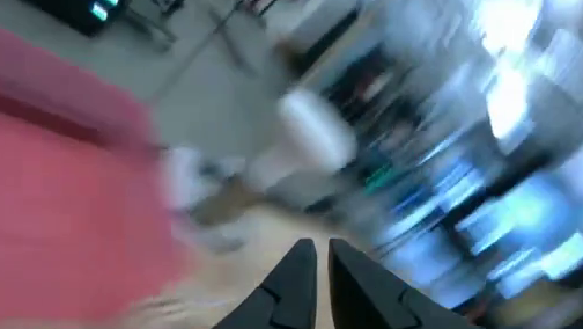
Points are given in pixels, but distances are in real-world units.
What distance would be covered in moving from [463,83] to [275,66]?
1687 mm

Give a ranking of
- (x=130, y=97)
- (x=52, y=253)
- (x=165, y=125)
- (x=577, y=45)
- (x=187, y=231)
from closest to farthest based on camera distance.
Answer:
1. (x=52, y=253)
2. (x=130, y=97)
3. (x=187, y=231)
4. (x=165, y=125)
5. (x=577, y=45)

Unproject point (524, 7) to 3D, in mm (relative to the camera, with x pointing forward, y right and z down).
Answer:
(3036, 1842, -1237)

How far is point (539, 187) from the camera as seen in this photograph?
2920 millimetres

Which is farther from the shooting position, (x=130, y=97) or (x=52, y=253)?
(x=130, y=97)

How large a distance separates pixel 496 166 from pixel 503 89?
2.040ft

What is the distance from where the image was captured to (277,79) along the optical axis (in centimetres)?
367.0

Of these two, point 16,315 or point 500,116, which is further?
point 500,116

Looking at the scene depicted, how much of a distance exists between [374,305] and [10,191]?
304 millimetres

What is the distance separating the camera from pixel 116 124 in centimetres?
34.4

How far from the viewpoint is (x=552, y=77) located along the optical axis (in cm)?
295.2

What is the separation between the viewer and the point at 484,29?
313.4 cm

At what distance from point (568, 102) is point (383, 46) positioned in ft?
4.94

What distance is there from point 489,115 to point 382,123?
85.6 cm

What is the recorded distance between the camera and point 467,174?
10.083 feet

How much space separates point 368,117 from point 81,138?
3189mm

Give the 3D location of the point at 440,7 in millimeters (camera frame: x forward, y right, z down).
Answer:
(3250, 1257, -1324)

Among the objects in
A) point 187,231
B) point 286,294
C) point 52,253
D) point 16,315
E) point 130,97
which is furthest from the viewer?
point 187,231

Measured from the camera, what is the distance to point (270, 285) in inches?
2.89

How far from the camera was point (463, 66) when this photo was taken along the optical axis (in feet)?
10.45

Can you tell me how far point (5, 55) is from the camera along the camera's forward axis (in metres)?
0.28

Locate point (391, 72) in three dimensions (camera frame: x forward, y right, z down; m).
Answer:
(3.354, 0.879, -0.805)

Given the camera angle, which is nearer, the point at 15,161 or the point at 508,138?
the point at 15,161
